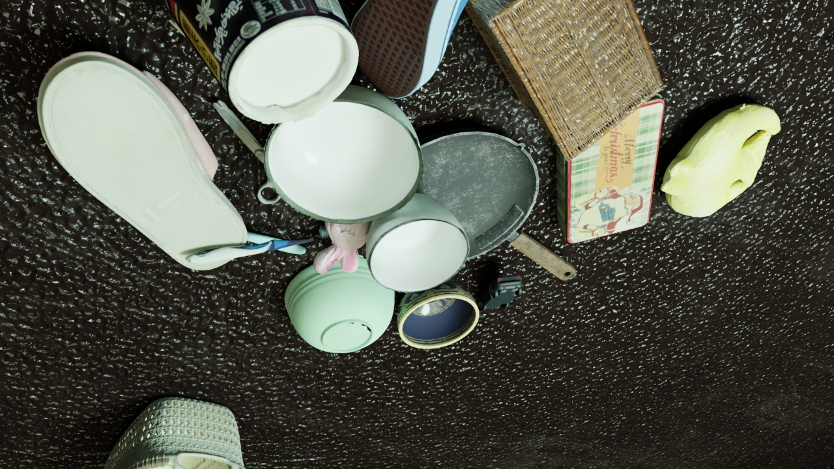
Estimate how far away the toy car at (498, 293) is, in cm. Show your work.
Opposite edges: (480, 297), (521, 290)
Real size across the line of sight: about 6.0 cm
Size in pixels = sqrt((521 - 480)^2 + (297 - 290)^2) = 42 px
Focal length: about 600 px
Depth = focal length * real size / size in pixels = 600 * 6.0 / 42 = 85.7 cm
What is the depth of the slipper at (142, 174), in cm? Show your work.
Opposite edges: (56, 63), (239, 244)
Real size across the line of sight: about 25.1 cm
Size in pixels = sqrt((239 - 56)^2 + (244 - 63)^2) = 257 px
Depth = focal length * real size / size in pixels = 600 * 25.1 / 257 = 58.6 cm
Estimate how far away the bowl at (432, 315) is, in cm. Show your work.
Opposite edges: (396, 315), (479, 315)
Real size across the line of sight: about 11.5 cm
Size in pixels = 479 - 396 = 83 px
Depth = focal length * real size / size in pixels = 600 * 11.5 / 83 = 83.1 cm
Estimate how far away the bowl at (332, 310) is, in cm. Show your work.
Opposite edges: (284, 304), (394, 304)
Real size across the line of sight: about 14.5 cm
Size in pixels = 394 - 284 = 110 px
Depth = focal length * real size / size in pixels = 600 * 14.5 / 110 = 79.1 cm
